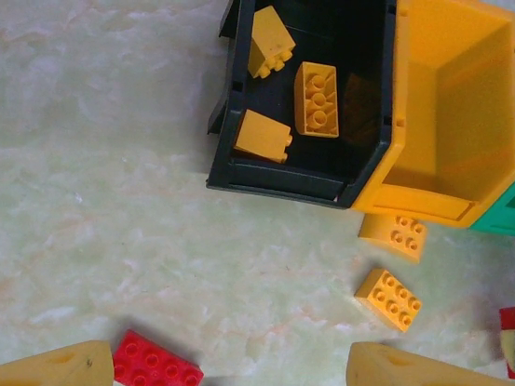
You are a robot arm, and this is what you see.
In camera directions, the black container @ 348,34 must be moved to the orange container @ 452,160 by 0.105 m right, 0.106 m down and 0.023 m forward.
To reach the horizontal middle of the picture, the red lego @ 145,367 must slide right.
For the red lego @ 145,367 versus the black container @ 348,34 in the camera frame, the vertical direction is down.
